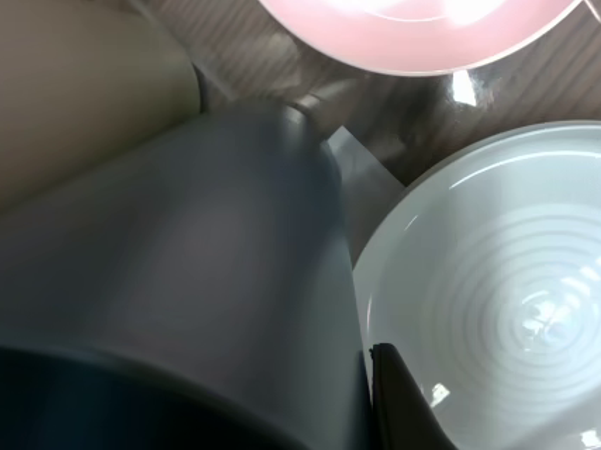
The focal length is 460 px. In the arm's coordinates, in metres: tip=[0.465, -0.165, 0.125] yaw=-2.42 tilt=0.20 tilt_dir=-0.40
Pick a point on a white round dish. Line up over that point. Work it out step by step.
White round dish: pixel (579, 283)
Spot straight below the gripper: (384, 217)
Error right in the image ≈ 0.089 m
Error up in the image ≈ -0.035 m
Image right, in the arm's axes = (cos(yaw), sin(yaw)) = (cos(-2.42), sin(-2.42)) = (-0.751, -0.661)
Image up, in the arm's axes = (-sin(yaw), cos(yaw)) = (0.661, -0.751)
Move = error right × image right + error up × image up = 0.089 × (-0.751, -0.661) + (-0.035) × (0.661, -0.751) = (-0.090, -0.033) m
Goal = tip + move = (0.465, -0.165) + (-0.090, -0.033) = (0.375, -0.198) m
Length of the move = √((-0.090)² + (-0.033)²) = 0.096 m
Lined up to begin with (within 0.02 m)? 0.096 ≥ 0.02, so no
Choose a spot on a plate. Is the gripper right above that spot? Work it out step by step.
Plate: pixel (413, 9)
Spot straight below the gripper: (384, 217)
Error right in the image ≈ 0.009 m
Error up in the image ≈ 0.081 m
Image right, in the arm's axes = (cos(yaw), sin(yaw)) = (cos(-2.42), sin(-2.42)) = (-0.751, -0.661)
Image up, in the arm's axes = (-sin(yaw), cos(yaw)) = (0.661, -0.751)
Move = error right × image right + error up × image up = 0.009 × (-0.751, -0.661) + 0.081 × (0.661, -0.751) = (0.047, -0.067) m
Goal = tip + move = (0.465, -0.165) + (0.047, -0.067) = (0.512, -0.232) m
Length of the move = √(0.047² + (-0.067)²) = 0.082 m
Lined up (within 0.02 m)? 0.082 ≥ 0.02, so no
